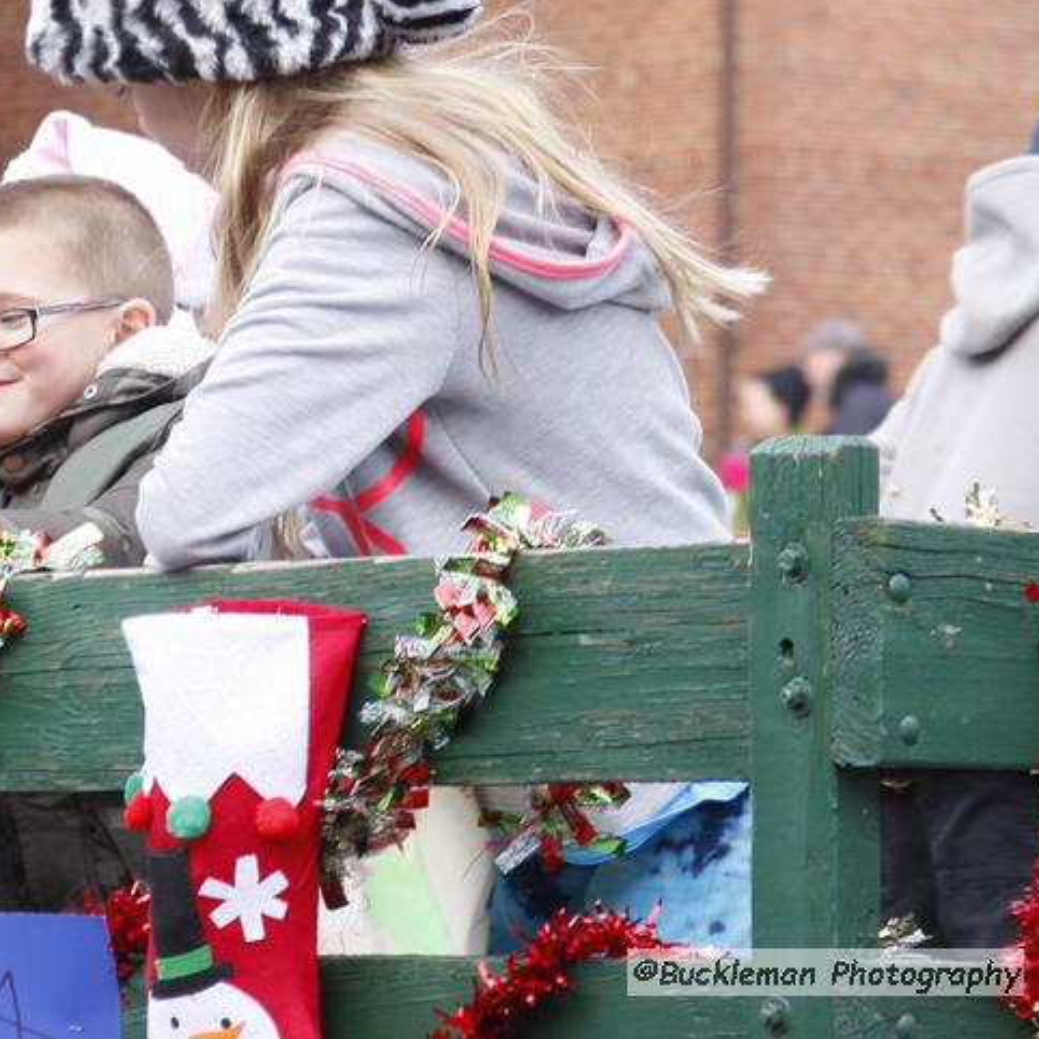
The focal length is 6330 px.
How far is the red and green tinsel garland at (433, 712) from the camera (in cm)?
592.2
